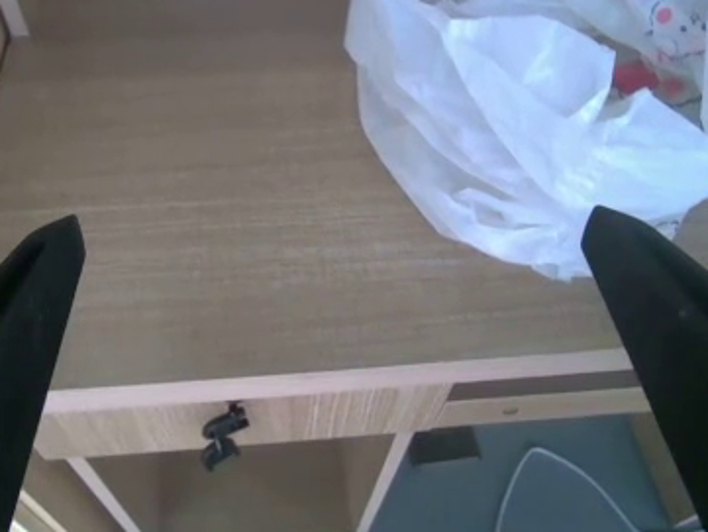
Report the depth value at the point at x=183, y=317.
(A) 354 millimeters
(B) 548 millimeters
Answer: (A)
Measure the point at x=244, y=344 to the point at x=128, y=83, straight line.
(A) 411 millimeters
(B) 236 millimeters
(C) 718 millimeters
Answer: (B)
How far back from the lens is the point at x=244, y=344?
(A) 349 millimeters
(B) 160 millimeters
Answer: (A)
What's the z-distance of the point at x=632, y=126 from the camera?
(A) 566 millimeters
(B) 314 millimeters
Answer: (B)
